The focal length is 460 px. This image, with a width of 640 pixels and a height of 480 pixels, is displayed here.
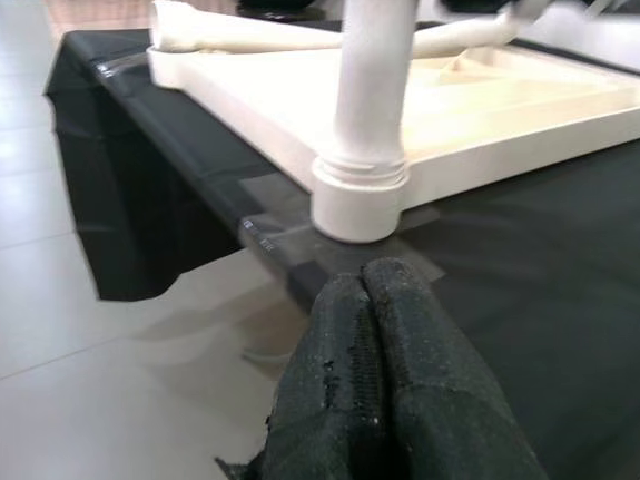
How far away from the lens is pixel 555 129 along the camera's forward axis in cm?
33.0

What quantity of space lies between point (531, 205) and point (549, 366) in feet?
0.49

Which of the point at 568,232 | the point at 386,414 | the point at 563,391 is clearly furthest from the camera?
the point at 568,232

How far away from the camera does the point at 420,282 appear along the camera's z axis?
3.33 inches

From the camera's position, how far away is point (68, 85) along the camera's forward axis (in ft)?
2.28

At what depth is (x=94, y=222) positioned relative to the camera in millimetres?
844

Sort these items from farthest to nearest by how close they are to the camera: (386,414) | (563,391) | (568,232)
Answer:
(568,232), (563,391), (386,414)

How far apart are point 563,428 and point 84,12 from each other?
58.09 inches

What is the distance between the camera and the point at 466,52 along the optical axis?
0.59m

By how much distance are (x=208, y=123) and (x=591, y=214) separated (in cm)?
30.6

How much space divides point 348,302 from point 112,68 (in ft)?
1.73

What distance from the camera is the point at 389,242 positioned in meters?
0.26

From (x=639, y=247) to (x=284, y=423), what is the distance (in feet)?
0.96

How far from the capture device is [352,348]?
0.07 m

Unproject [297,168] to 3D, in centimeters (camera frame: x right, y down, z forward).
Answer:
(-1.4, -4.6, 29.3)

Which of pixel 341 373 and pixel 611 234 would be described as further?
pixel 611 234

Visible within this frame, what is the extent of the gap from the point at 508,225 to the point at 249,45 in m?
0.31

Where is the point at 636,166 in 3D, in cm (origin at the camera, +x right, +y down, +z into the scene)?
(27.7, -6.4, 38.4)

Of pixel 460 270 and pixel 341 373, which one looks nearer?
pixel 341 373

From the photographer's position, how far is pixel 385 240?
0.26m

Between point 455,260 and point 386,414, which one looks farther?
point 455,260

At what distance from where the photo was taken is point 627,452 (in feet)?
0.55

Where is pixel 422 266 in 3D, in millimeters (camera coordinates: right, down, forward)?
(55, 14, 241)
